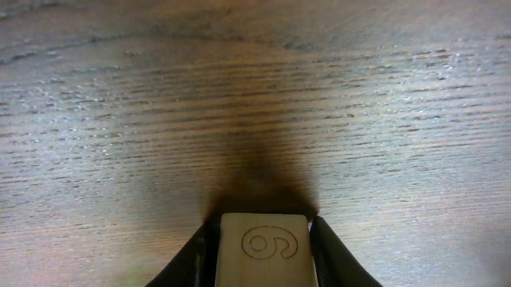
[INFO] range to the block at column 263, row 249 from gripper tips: 17 mm
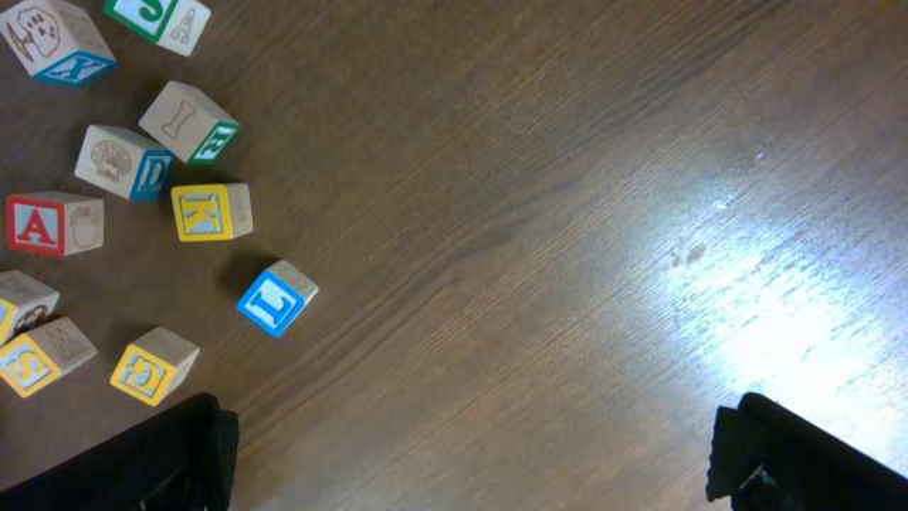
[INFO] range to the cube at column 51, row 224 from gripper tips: 277 mm
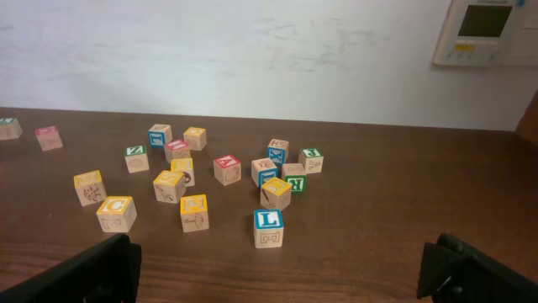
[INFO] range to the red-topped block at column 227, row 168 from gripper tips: 311 mm
